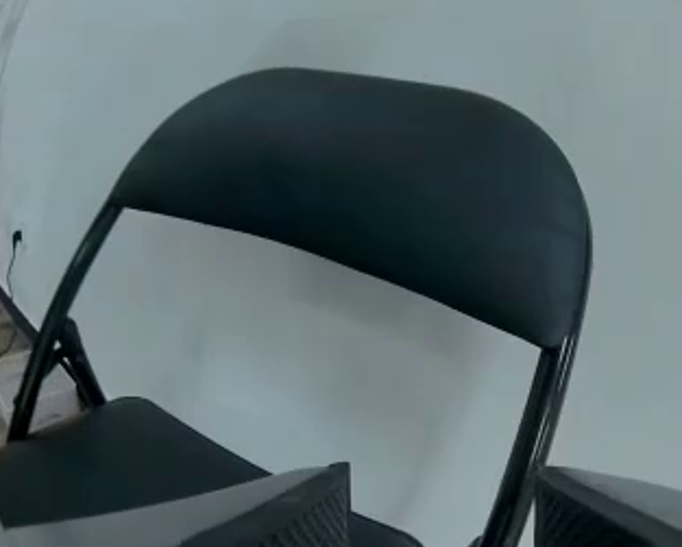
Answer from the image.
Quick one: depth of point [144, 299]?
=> 0.391 metres.
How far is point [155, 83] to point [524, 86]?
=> Straight line: 0.474 metres.
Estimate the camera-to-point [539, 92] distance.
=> About 0.274 metres.
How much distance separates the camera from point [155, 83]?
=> Roughly 0.428 metres.
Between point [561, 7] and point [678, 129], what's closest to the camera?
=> That's point [678, 129].
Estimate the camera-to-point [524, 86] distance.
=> 0.279 metres, roughly.
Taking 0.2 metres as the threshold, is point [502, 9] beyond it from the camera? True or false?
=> true
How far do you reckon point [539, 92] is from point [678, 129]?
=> Straight line: 0.167 metres.
